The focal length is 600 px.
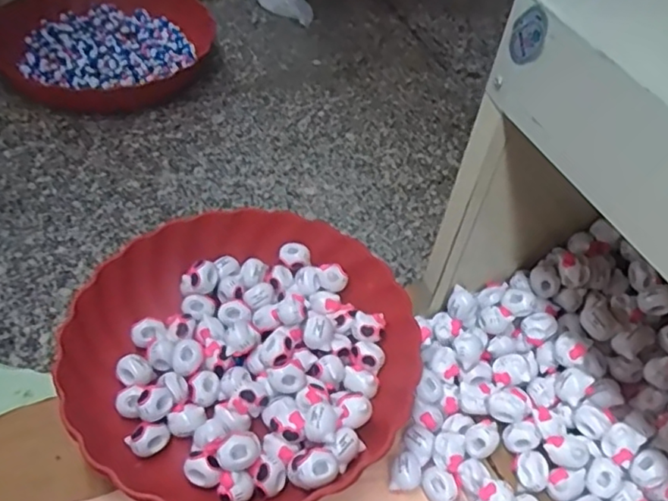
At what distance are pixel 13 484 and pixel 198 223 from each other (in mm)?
221

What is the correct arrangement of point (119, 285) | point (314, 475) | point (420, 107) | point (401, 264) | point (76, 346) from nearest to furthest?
point (314, 475), point (76, 346), point (119, 285), point (401, 264), point (420, 107)

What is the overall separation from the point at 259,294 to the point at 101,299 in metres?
0.12

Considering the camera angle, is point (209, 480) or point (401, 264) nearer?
point (209, 480)

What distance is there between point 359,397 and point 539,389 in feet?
0.43

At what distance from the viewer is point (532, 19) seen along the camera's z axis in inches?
11.68

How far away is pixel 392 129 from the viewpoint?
681mm

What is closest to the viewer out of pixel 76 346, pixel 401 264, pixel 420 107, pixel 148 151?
pixel 76 346

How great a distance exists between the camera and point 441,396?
42.2cm

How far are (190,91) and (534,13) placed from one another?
0.47 m

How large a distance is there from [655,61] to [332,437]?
10.62 inches

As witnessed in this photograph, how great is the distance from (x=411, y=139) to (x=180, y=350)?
0.37 m

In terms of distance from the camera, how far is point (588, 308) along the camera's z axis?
441 mm

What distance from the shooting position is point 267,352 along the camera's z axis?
1.381 ft

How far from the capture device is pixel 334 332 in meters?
0.45

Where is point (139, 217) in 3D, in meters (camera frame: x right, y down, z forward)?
(-0.179, -0.031, 0.556)

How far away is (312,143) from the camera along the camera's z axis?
651 millimetres

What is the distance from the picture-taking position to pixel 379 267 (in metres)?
0.48

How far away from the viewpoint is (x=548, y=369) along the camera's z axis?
438 millimetres

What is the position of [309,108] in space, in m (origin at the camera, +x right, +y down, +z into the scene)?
(-0.028, -0.161, 0.690)

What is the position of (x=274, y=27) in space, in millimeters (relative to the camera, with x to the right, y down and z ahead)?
(-79, -297, 810)

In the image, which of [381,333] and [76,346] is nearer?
[76,346]

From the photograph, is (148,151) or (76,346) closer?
(76,346)
